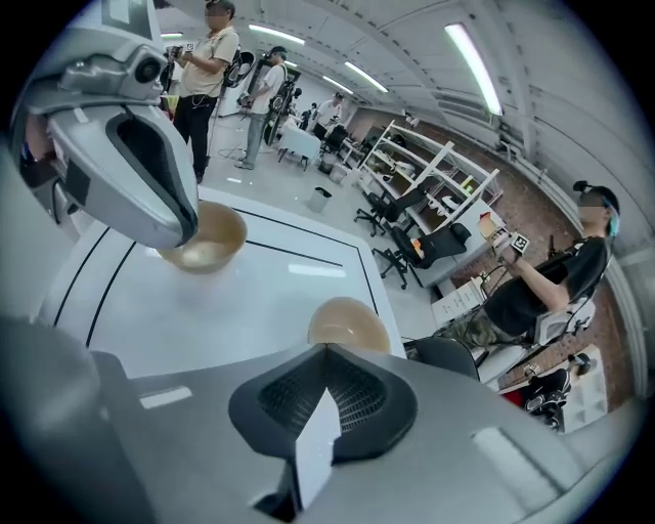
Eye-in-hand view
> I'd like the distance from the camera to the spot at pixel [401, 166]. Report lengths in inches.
Approximately 102.9 in.
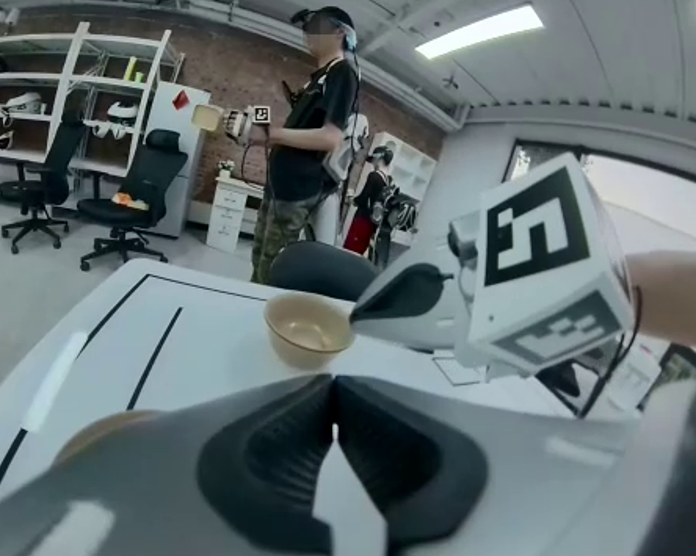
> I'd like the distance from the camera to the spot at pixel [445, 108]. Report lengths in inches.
Approximately 121.1 in.
